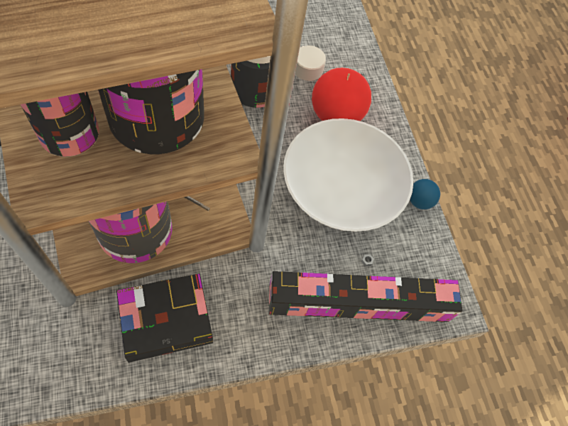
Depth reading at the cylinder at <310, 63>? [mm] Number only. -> 765
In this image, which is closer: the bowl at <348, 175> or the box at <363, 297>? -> box
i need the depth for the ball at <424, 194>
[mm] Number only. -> 671
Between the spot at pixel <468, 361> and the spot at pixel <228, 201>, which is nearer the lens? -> spot at pixel <228, 201>
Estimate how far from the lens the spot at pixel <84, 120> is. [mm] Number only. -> 456
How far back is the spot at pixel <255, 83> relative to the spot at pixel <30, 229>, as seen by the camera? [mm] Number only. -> 249
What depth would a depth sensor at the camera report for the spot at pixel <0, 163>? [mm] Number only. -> 669
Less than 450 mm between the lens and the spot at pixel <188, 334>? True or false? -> false
